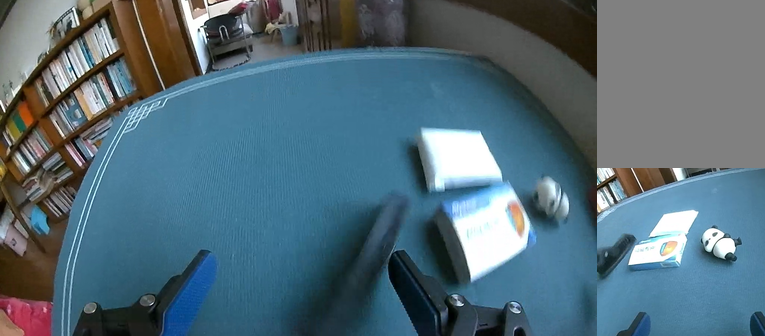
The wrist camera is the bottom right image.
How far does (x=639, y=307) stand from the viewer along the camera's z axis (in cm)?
19.8

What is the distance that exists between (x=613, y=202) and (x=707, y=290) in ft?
4.884

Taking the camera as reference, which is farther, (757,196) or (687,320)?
(757,196)

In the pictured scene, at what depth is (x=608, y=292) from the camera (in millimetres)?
245

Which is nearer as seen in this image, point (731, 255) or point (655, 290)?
point (731, 255)

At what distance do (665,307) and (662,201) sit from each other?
305mm

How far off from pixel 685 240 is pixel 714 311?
0.408 feet

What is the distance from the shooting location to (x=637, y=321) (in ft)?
0.321

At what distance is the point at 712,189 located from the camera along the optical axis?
0.362m

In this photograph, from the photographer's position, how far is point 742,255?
0.631 ft

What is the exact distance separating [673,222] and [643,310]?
159 mm

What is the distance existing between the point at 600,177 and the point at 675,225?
136.6 centimetres

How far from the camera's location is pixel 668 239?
0.811 ft

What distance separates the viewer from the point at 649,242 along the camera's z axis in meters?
0.263

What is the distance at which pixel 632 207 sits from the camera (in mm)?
491

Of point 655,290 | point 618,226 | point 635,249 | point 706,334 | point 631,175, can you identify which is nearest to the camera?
point 706,334

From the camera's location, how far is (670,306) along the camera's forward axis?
0.594ft

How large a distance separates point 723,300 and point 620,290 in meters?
0.155

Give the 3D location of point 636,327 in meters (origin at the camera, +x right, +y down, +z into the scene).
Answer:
(-0.028, 0.045, 0.091)

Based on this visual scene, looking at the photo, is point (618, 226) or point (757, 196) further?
point (618, 226)

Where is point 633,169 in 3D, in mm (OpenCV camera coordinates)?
(-446, -750, 1334)

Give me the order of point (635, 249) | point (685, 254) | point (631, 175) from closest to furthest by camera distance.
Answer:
point (685, 254) → point (635, 249) → point (631, 175)

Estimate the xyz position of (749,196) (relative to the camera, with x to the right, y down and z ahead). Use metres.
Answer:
(0.126, -0.110, 0.287)
